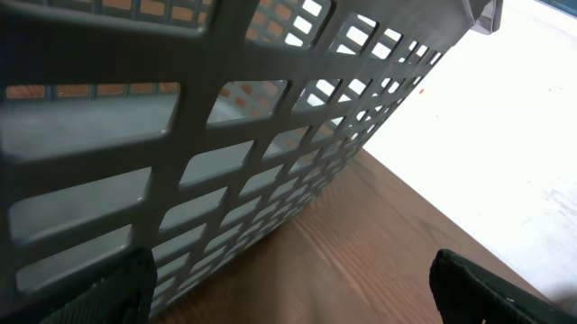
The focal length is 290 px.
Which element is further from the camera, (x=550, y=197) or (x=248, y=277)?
(x=550, y=197)

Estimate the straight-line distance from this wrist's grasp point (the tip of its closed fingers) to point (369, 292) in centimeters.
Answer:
28.6

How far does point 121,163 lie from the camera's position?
7.1cm

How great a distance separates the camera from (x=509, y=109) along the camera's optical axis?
20.17 inches

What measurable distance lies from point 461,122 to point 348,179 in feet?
0.83

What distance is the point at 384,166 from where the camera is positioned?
637 millimetres

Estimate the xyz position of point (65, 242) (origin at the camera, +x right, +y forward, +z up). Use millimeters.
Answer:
(-59, 75, -21)

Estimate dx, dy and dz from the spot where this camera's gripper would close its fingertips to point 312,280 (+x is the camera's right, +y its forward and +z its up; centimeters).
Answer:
(2.4, 22.0, -9.3)

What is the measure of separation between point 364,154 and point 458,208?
0.22 m

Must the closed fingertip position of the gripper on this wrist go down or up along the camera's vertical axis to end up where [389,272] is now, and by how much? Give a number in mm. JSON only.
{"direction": "down", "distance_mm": 110}

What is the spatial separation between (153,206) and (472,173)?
0.62m

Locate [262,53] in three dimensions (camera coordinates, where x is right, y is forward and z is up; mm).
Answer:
(-8, 82, 31)

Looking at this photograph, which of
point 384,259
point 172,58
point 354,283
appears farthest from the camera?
point 384,259

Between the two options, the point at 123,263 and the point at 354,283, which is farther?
the point at 354,283

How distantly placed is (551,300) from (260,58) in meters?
0.73

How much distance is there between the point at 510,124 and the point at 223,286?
549 millimetres

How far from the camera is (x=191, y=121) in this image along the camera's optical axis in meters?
0.08

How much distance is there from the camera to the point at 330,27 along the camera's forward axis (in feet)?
0.32

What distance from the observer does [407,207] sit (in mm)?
540

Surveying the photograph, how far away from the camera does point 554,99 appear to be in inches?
18.71

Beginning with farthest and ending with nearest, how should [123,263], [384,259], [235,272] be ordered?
[384,259] > [235,272] > [123,263]

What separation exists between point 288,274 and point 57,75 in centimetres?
29.3

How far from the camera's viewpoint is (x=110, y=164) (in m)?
0.07

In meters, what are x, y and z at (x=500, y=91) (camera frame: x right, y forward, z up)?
(0.372, 0.513, 0.127)

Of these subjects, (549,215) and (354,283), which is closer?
(354,283)

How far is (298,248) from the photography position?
341 millimetres

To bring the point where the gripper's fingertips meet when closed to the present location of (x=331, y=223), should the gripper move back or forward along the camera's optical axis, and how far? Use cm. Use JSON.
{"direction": "forward", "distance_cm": 30.7}
